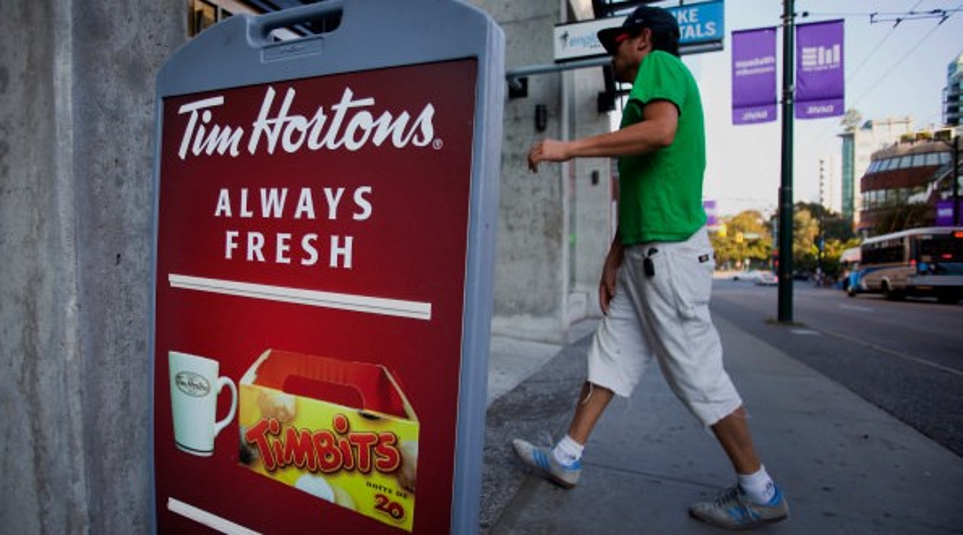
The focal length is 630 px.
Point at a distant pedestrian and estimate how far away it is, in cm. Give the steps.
Position in the image: (660, 274)
Opposite edges: (636, 12), (689, 513)
Apparent size = sqrt((689 - 636)**2 + (513 - 12)**2) = 504 px
True size ~ 165.9 cm
Depth = focal length * true size / apparent size = 630 * 165.9 / 504 = 207.4 cm
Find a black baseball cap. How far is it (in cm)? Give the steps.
Position in the image: (637, 23)
Opposite edges: (599, 39), (675, 17)
Apparent size = sqrt((675 - 599)**2 + (39 - 17)**2) = 79 px
True size ~ 27.8 cm
Depth = focal length * true size / apparent size = 630 * 27.8 / 79 = 221.7 cm
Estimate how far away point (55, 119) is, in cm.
142.0
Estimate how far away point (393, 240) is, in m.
1.160
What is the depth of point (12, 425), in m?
1.537
